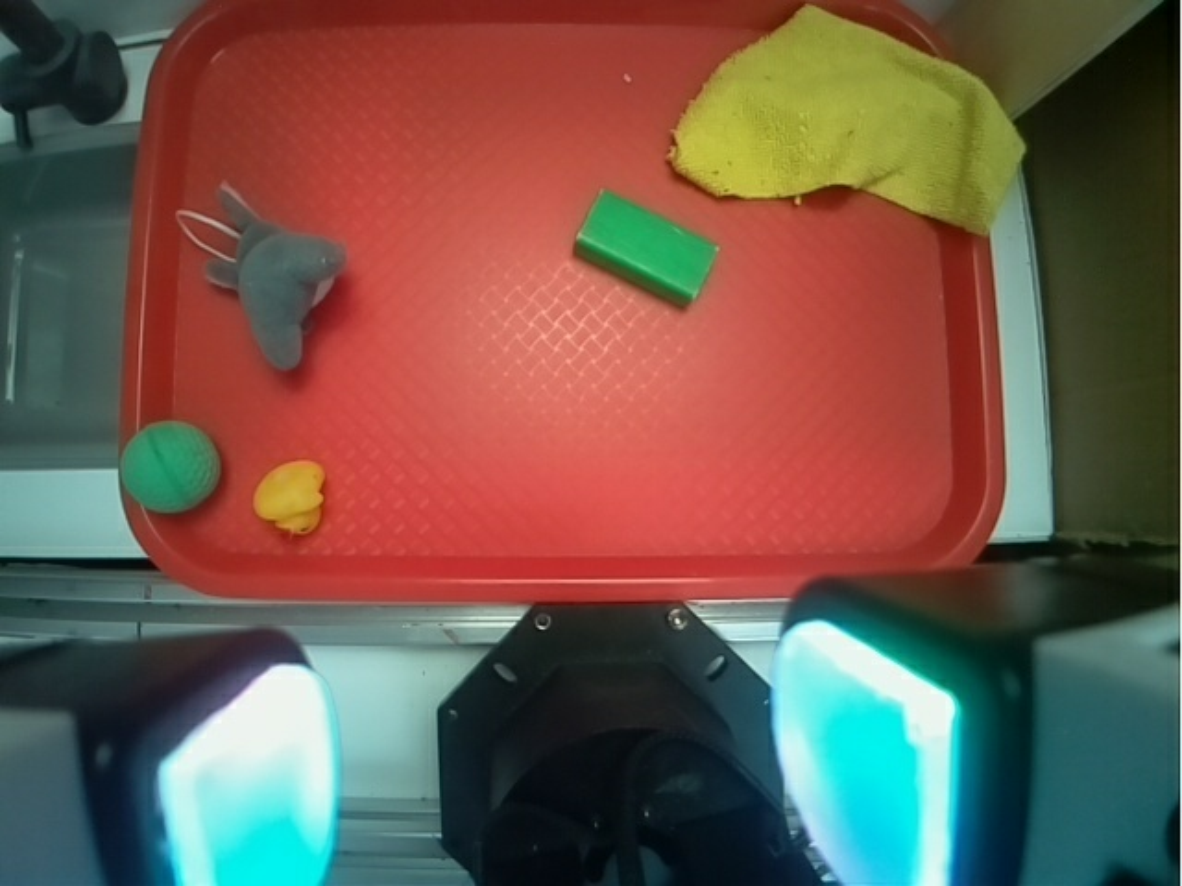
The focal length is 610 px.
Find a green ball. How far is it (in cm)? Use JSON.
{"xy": [170, 464], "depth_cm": 25.0}
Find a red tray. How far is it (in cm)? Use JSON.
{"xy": [554, 554], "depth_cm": 28.4}
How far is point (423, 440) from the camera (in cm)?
28.6
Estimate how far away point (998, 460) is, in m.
0.279
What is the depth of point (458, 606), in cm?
28.0
